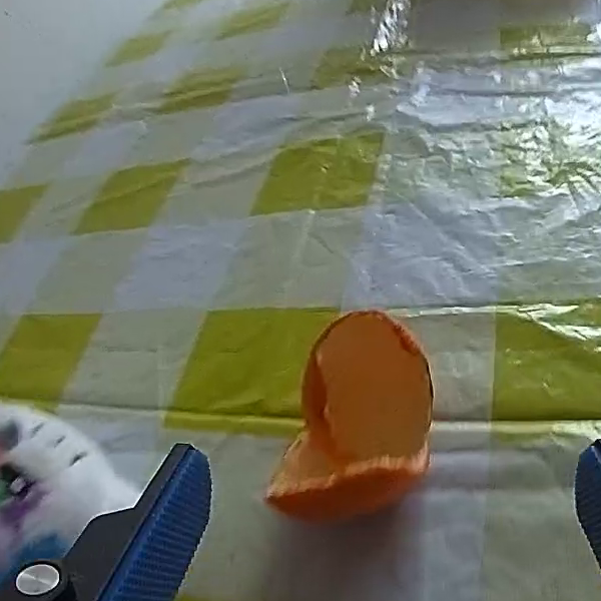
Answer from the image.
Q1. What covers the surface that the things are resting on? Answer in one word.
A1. Tablecloth

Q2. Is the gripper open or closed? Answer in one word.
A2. Open

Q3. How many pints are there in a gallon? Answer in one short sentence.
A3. There are eight pints in a gallon.

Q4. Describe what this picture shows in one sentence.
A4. An open gripper with blue pads is near a curved piece of orange peel on a shiny green-and-white checked cover, with part of a white fluffy toy at the left.

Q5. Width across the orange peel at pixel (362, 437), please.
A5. 1.4 inches

